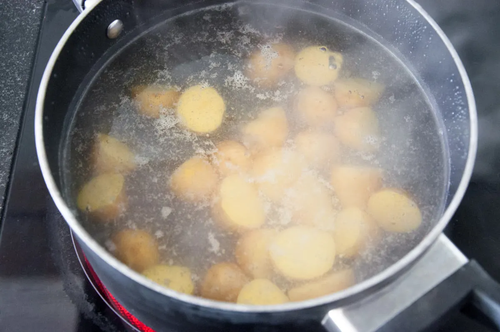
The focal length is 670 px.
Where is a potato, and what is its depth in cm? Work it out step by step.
Pixel: (323, 286)
Edge pixels: (288, 297), (354, 276)
Size in pixels = √((354 − 288)² + (297 − 276)²) = 69 px
Real size ≈ 4.1 cm
Distance from the camera = focal length × real size ÷ size in pixels = 670 × 4.1 ÷ 69 = 39.8 cm
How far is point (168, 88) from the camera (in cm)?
47.7
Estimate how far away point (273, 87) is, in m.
0.482
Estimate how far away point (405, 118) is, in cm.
47.0
